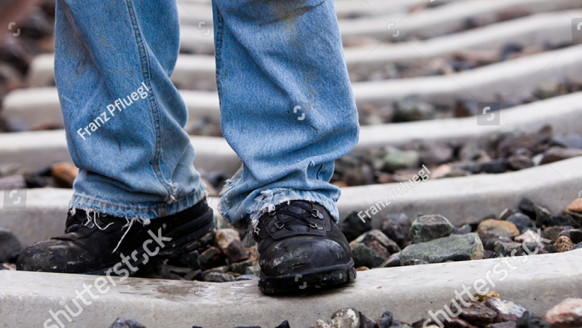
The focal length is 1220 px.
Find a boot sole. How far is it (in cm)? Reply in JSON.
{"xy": [174, 246], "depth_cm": 154.4}
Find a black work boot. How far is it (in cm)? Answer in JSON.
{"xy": [118, 242], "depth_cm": 151.5}
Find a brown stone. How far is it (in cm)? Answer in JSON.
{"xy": [578, 312], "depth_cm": 127.6}
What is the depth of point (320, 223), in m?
1.417
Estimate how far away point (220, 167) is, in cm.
185.1
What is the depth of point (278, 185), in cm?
141.5
